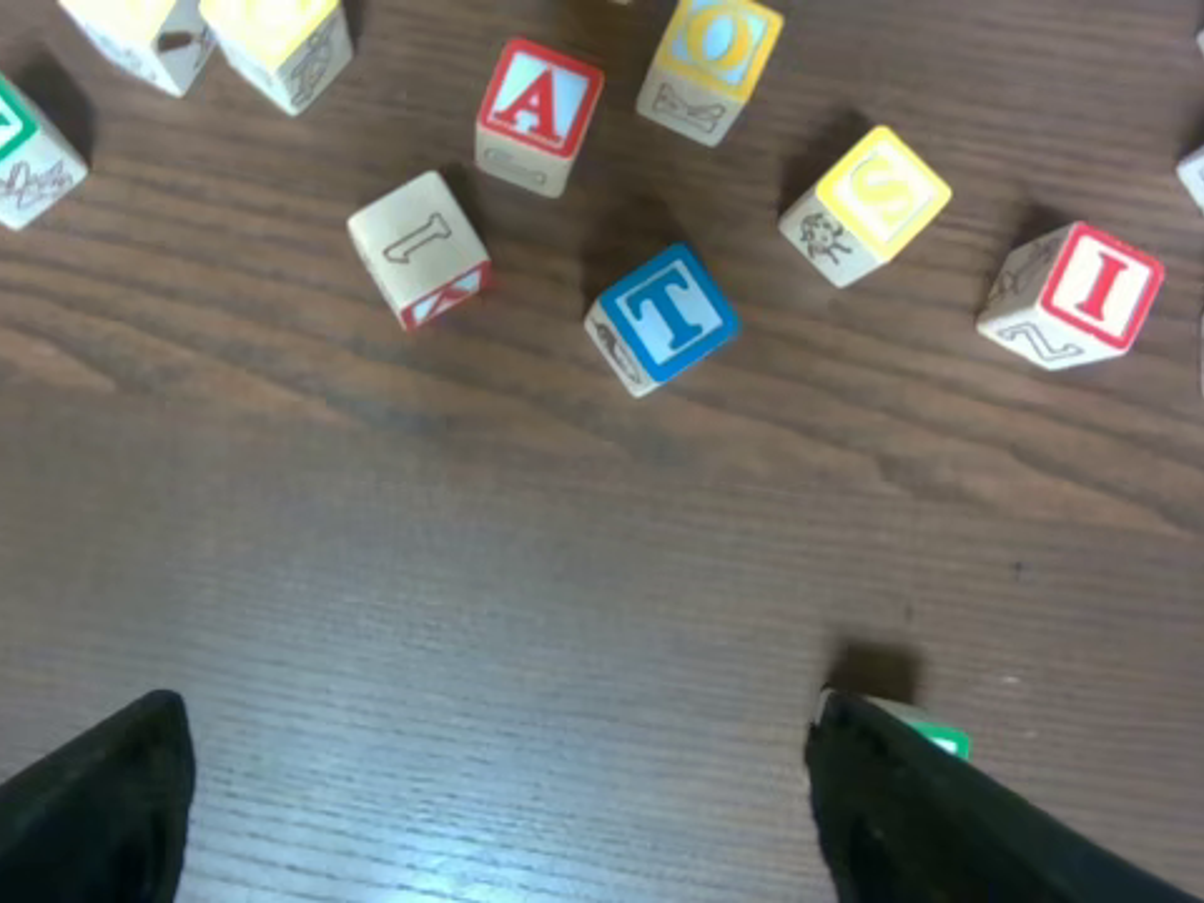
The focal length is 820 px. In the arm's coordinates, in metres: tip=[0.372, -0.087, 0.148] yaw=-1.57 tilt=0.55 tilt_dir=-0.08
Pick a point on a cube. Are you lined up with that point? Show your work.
Cube: at (538, 111)
Going straight down, the gripper lands at: (462, 607)
Error right in the picture ~ 0.019 m
Error up in the picture ~ 0.141 m
Picture right, in the arm's axes = (cos(yaw), sin(yaw)) = (cos(-1.57), sin(-1.57)) = (0.001, -1.000)
Picture up, in the arm's axes = (-sin(yaw), cos(yaw)) = (1.000, 0.001)
Move = error right * picture right + error up * picture up = 0.019 * (0.001, -1.000) + 0.141 * (1.000, 0.001) = (0.141, -0.019) m
Target = tip + move = (0.372, -0.087) + (0.141, -0.019) = (0.513, -0.106) m
Length of the move = sqrt(0.141**2 + (-0.019)**2) = 0.142 m
Lined up (within 0.02 m)? 0.142 >= 0.02, so no
